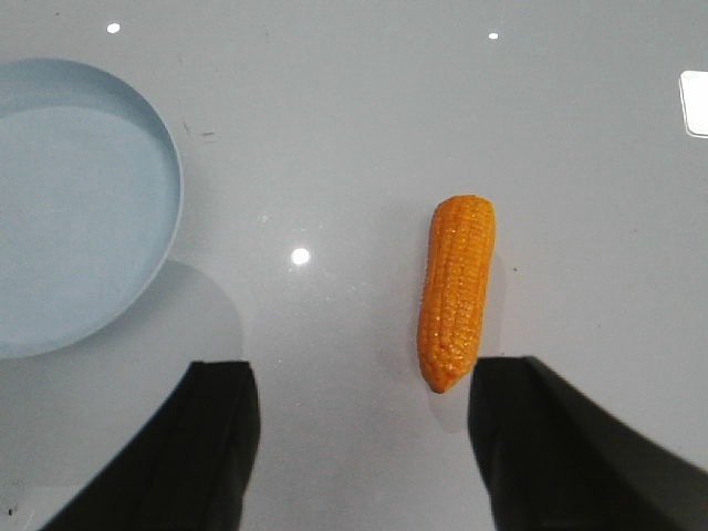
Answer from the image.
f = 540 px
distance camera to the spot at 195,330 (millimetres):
376
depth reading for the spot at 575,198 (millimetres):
414
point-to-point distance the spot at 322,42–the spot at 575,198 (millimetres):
277
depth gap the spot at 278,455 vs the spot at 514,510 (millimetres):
244
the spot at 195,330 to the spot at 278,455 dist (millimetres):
104
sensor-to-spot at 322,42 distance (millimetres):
525
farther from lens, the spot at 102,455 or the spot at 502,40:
spot at 502,40
